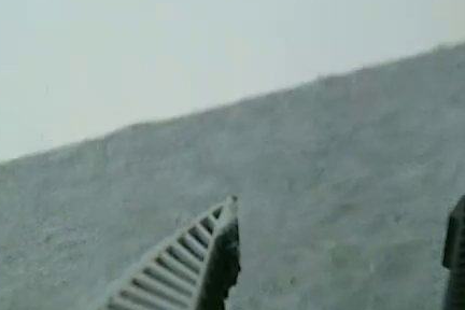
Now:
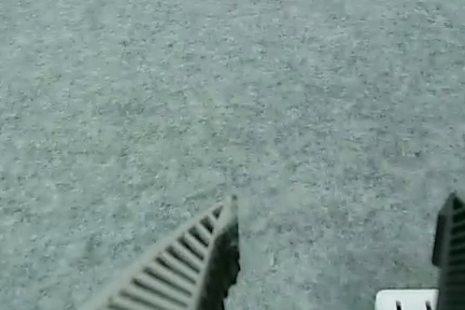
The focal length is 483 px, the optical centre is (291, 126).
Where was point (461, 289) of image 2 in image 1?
on the gripper
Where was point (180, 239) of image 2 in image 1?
on the gripper
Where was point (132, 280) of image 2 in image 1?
on the gripper
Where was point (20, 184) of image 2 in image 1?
out of view
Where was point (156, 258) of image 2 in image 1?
on the gripper
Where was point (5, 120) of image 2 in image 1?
out of view
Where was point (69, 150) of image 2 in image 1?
out of view
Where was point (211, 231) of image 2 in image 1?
on the gripper
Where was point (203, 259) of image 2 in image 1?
on the gripper
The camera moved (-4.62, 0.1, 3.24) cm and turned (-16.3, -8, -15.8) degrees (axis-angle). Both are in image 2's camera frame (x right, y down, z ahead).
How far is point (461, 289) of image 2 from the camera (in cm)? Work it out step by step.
Match in image 1: it moves with the camera, so can't triangulate
Estimated depth ≈ 9.0 cm
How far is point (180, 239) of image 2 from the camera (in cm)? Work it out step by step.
Match in image 1: it moves with the camera, so can't triangulate
Estimated depth ≈ 10.5 cm
